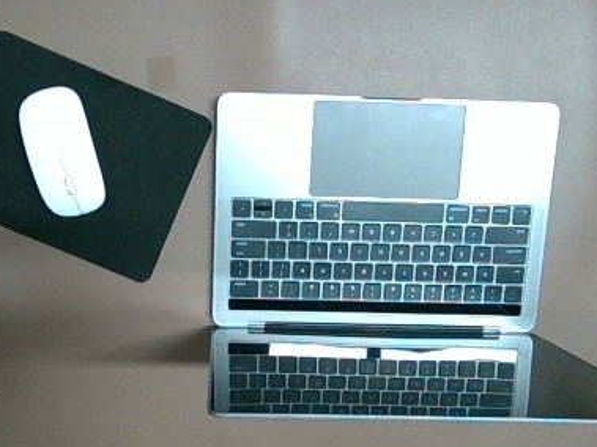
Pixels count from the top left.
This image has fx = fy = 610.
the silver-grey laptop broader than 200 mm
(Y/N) Y
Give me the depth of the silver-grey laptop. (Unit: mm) 550 mm
